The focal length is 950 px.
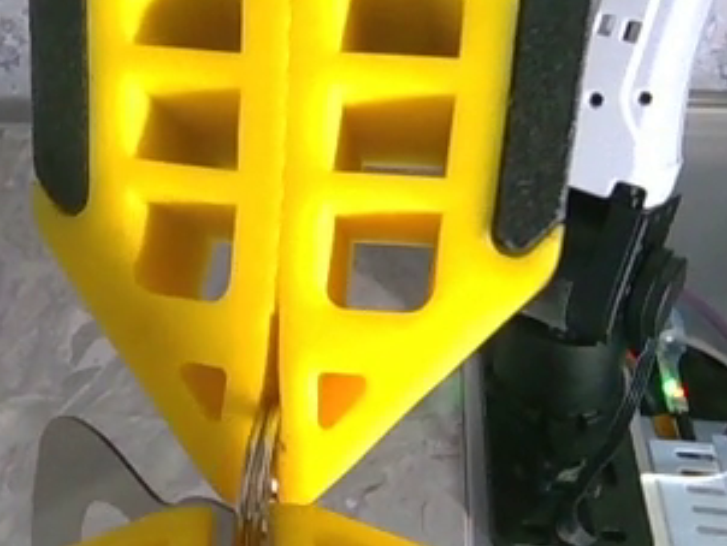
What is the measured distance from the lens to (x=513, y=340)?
1.532ft

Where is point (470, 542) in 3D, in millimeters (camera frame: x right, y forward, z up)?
(47, 455, -123)

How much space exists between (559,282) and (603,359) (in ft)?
0.188

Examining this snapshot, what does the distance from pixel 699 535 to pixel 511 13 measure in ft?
1.411

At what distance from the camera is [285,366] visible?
0.303ft

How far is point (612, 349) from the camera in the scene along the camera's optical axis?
0.452 m

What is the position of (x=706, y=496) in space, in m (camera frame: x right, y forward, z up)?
(0.159, 0.481, -0.105)

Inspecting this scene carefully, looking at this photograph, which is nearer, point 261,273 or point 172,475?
point 261,273

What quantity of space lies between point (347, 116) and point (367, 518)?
396 mm

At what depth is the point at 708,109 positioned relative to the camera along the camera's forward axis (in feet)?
2.407

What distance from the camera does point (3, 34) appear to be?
0.748m

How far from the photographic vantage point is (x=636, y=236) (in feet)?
1.306

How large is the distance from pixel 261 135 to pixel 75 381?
0.461 meters

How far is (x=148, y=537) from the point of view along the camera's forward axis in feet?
0.269

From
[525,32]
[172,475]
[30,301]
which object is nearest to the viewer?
[525,32]

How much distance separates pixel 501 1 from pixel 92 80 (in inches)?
1.49

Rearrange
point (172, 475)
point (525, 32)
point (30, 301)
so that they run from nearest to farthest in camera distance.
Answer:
point (525, 32), point (172, 475), point (30, 301)

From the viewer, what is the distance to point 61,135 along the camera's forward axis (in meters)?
0.088

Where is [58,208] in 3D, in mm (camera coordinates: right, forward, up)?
(-30, 90, 6)

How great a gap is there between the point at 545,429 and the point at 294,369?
0.410 meters

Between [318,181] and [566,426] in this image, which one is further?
[566,426]

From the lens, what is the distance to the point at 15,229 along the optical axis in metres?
0.614

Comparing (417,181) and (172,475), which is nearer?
(417,181)
